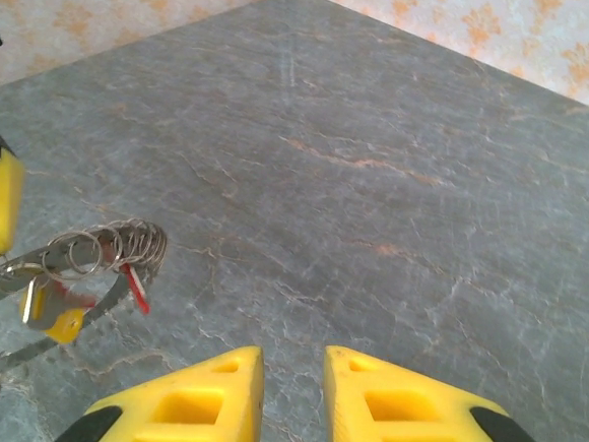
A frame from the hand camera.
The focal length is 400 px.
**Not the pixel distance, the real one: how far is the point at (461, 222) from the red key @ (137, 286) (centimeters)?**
27.6 cm

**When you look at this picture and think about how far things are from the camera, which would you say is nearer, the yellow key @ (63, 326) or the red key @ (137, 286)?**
The yellow key

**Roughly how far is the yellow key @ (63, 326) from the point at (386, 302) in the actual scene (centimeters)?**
21.5 cm

